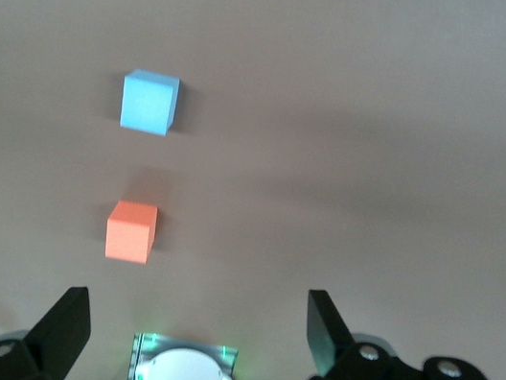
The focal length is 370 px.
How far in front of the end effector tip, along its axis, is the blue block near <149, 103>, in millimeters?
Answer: 306 mm
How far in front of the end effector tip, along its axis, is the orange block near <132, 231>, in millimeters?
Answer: 355 mm
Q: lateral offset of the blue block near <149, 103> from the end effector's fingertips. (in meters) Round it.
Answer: left: 0.08 m
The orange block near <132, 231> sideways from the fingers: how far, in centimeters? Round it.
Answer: left: 12 cm
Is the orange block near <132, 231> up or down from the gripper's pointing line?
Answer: down
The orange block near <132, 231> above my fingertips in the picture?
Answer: yes
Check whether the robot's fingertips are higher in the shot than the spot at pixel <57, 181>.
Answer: no
